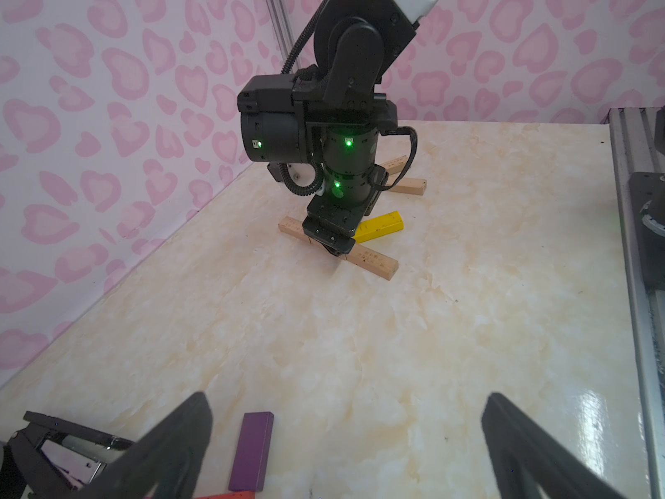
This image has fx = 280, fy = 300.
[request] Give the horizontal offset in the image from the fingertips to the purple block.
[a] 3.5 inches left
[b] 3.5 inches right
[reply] [a]
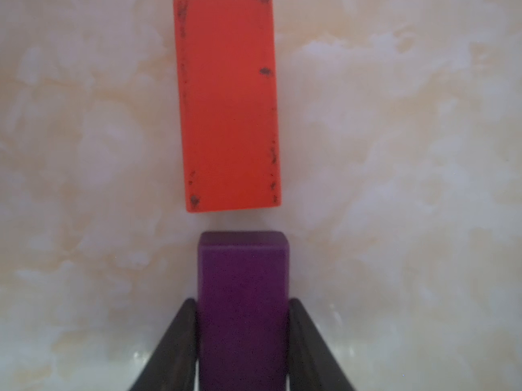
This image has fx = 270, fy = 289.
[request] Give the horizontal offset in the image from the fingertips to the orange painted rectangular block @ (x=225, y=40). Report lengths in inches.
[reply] 0.2 inches left.
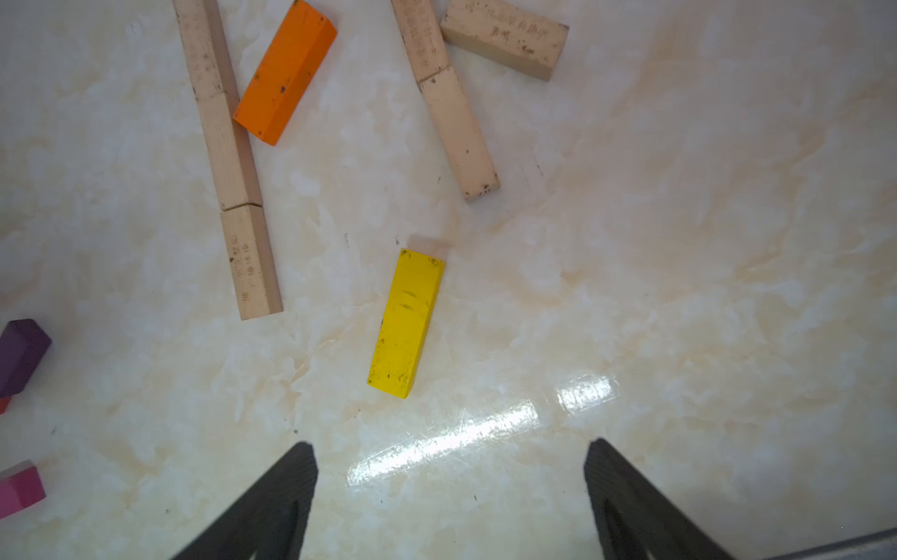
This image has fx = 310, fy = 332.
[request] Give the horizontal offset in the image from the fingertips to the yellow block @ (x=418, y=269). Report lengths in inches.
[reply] 0.7 inches left.
